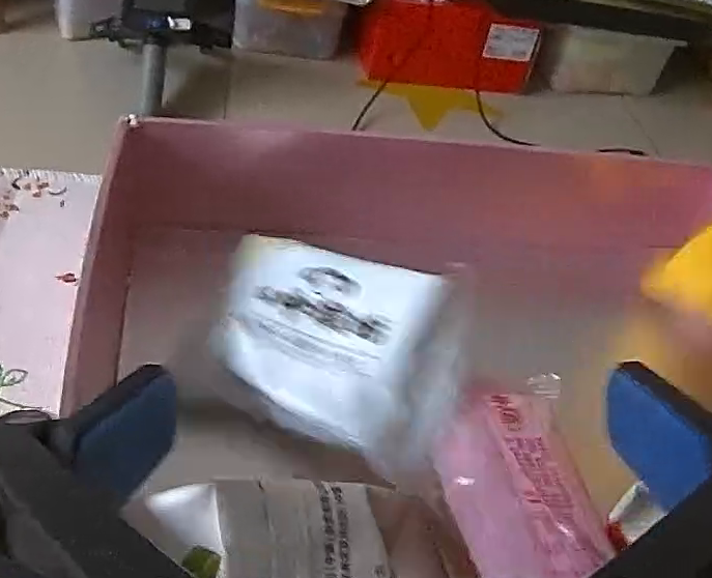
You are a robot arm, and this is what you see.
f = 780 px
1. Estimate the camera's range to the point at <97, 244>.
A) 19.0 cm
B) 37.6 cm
A
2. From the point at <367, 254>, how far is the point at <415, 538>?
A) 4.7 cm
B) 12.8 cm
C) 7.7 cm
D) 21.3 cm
B
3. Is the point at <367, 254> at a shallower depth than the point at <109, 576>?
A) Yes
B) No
B
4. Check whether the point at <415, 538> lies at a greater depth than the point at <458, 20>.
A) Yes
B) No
B
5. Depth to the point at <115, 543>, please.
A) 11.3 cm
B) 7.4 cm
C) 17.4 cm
B
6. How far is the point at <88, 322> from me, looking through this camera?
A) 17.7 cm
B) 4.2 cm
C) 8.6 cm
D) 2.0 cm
A
